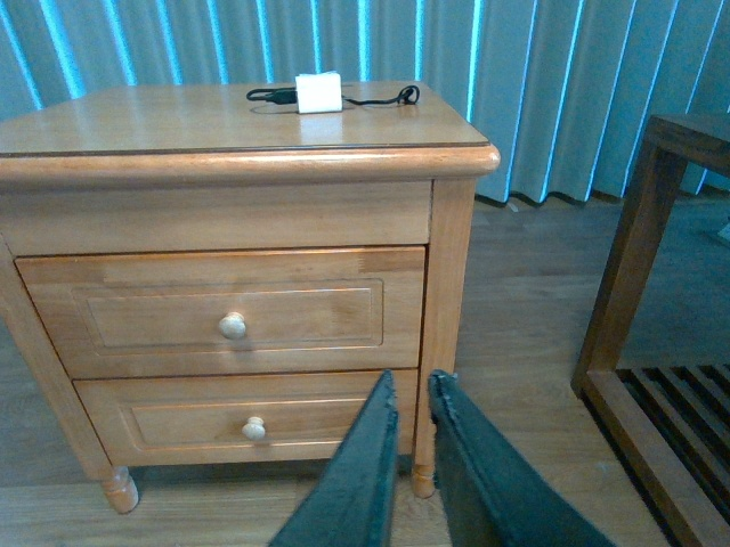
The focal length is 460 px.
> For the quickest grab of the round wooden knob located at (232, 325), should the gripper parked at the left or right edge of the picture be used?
left
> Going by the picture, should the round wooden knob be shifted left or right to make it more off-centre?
left
